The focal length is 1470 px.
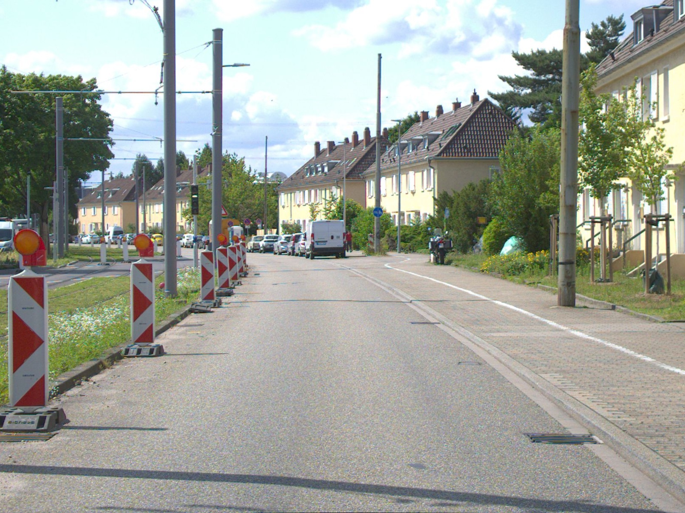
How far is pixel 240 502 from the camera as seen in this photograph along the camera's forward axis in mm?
7870

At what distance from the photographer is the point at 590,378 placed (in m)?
14.4

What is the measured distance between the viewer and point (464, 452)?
9.87 metres

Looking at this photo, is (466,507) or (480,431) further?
(480,431)

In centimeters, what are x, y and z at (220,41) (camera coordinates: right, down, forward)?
(-502, -882, 6053)

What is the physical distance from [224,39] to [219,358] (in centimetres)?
4493

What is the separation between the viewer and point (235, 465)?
30.2ft

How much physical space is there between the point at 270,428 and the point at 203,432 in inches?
20.3

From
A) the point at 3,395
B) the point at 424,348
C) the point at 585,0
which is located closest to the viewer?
the point at 3,395

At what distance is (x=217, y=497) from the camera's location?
8.10 m

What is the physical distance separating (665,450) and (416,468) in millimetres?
1774

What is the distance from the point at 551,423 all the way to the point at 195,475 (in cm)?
366

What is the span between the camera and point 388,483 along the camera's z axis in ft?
28.5

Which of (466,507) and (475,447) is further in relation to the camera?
(475,447)

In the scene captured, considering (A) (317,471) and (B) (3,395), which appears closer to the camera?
(A) (317,471)

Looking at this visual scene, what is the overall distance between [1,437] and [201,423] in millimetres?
1494

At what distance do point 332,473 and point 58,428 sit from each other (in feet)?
10.8

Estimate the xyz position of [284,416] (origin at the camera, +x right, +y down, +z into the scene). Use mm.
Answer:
(-451, 1249, 11513)

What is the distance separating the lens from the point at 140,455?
31.8ft

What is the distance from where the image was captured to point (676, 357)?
16.8 meters

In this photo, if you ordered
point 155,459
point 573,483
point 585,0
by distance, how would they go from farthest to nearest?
point 585,0 → point 155,459 → point 573,483

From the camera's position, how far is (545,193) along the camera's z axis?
45.1 metres

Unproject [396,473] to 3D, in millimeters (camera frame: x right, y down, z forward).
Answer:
(324, 1300, 8841)
